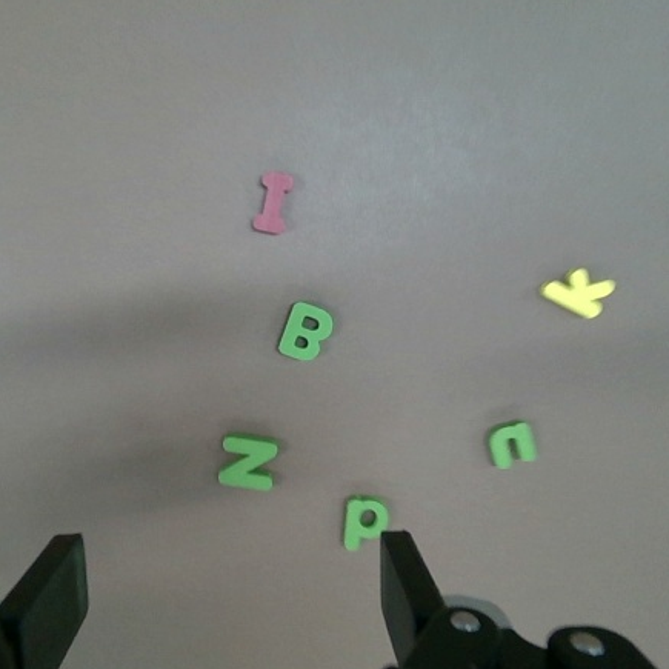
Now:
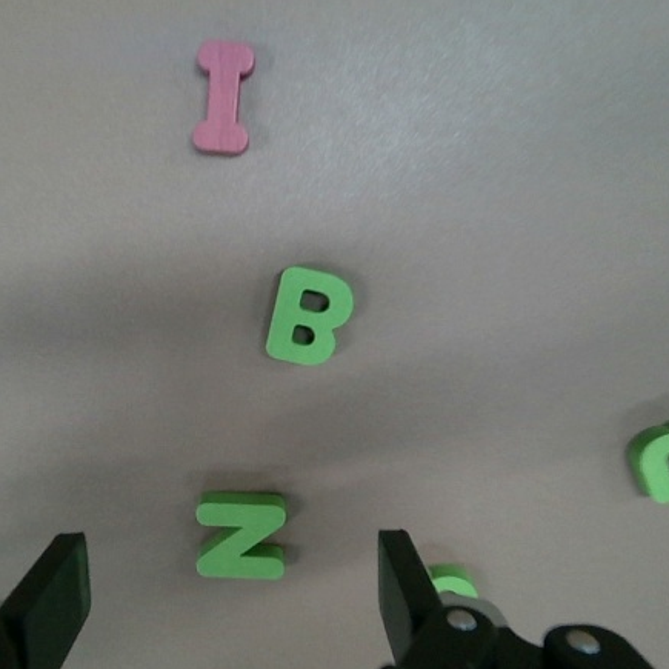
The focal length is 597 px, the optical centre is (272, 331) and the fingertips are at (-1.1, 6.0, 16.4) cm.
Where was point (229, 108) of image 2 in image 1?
[276, 208]
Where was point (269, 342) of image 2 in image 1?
[281, 344]
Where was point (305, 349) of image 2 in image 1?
[301, 351]
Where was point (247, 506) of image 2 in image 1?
[254, 441]
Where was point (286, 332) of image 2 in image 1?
[292, 340]
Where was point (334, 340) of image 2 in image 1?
[319, 347]
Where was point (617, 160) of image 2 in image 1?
[491, 264]
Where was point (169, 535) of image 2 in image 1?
[202, 458]
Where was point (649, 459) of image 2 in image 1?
[496, 440]
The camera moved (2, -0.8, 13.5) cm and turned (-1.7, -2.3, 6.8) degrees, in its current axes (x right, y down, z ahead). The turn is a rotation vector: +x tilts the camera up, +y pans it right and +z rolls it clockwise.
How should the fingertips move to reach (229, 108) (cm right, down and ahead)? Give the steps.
Same point in image 1: (276, 208)
Lens distortion: small
Corrected for the turn = (276, 208) rotated by (1.7, 2.3, -6.8) degrees = (284, 188)
Shift in y = 188 − 108 = 80 px
Pixels from centre = 188 − 331 = -143 px
Depth = (focal length × move down − pixels from centre × move ahead) / shift = (597 × (-0.8) − (-143) × 13.5) / 80 = (-477.6 − (-1930.5)) / 80 = 1452.9 / 80 = 18.2 cm
Right of the camera = (x − centre x) × depth / focal length = (229 − 272) × 18.2 / 597 = -1.3 cm
Down from the camera = (y − centre y) × depth / focal length = (108 − 331) × 18.2 / 597 = -6.8 cm
Offset = (right, down, depth) − fingertips = (-1.3, -6.8, 18.2) − (-1.1, 6.0, 16.4) = (-0.2, -12.8, 1.8) cm
Would closing now pinch that exact spot? no
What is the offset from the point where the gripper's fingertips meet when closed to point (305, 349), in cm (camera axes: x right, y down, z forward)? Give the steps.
Same point in image 1: (301, 351)
Lens distortion: small, but the point shifts too little to triangulate reliably
Estimated depth ≈ 19.5 cm
Right of the camera = (x − centre x) × depth / focal length = (305 − 272) × 19.5 / 597 = 1.1 cm
Down from the camera = (y − centre y) × depth / focal length = (349 − 331) × 19.5 / 597 = 0.6 cm
Offset = (right, down, depth) − fingertips = (1.1, 0.6, 19.5) − (-1.1, 6.0, 16.4) = (2.2, -5.4, 3.1) cm
Would closing now pinch that exact spot? no
